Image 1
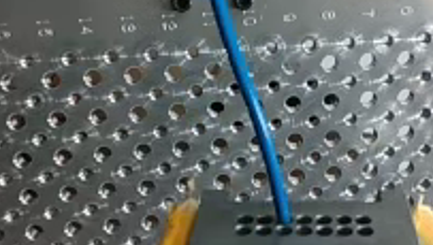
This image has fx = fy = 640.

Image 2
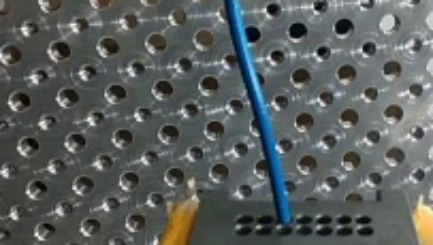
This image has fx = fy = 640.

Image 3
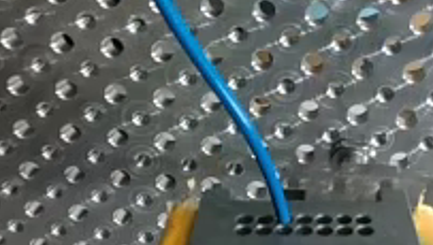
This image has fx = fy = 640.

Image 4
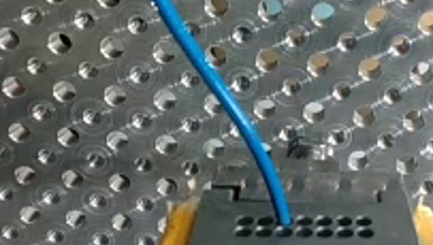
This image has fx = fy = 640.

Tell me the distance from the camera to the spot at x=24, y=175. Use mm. ~289 millimetres
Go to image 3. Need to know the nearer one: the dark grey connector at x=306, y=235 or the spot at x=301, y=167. the dark grey connector at x=306, y=235
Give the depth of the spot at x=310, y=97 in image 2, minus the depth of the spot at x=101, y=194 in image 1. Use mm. -69 millimetres
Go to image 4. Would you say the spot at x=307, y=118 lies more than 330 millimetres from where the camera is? no
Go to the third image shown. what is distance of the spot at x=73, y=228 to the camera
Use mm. ~305 millimetres
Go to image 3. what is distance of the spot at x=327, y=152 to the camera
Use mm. ~267 millimetres
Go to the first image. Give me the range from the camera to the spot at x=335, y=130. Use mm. ~335 millimetres
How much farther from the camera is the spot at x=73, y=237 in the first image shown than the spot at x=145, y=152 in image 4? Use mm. 80 millimetres
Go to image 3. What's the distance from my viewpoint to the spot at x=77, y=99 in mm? ~277 millimetres
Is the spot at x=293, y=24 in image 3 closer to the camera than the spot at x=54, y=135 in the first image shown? yes
